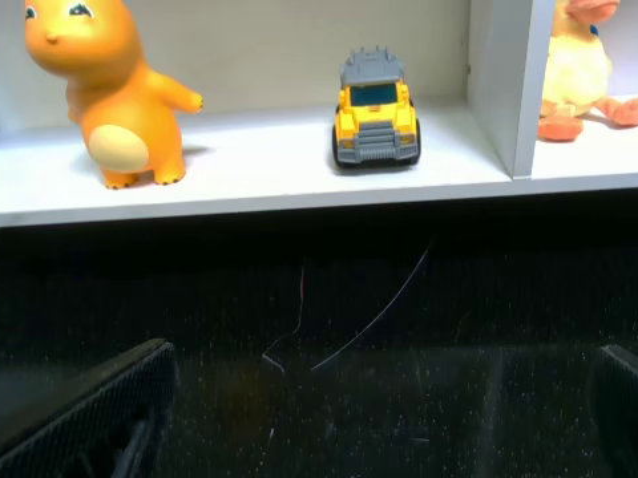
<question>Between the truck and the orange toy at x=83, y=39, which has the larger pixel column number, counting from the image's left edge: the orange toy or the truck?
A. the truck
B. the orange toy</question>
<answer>A. the truck</answer>
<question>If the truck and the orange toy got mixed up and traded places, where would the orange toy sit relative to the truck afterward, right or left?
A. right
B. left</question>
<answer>A. right</answer>
